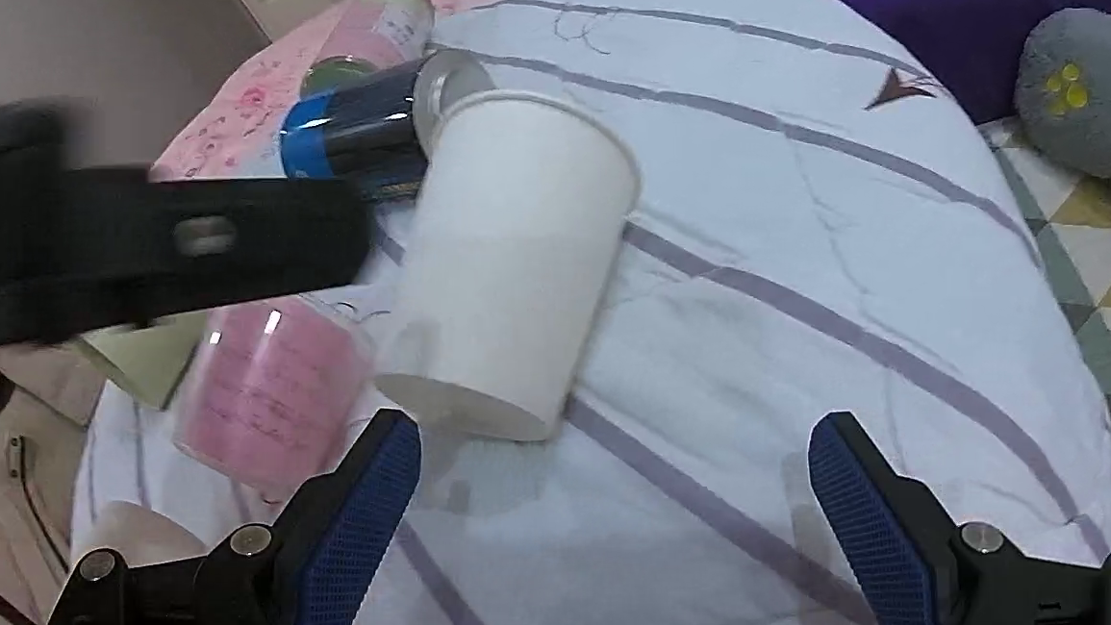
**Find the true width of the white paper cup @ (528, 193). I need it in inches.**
2.3 in

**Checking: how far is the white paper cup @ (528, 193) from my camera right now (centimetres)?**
15.9 cm

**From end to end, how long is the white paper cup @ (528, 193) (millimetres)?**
98 mm

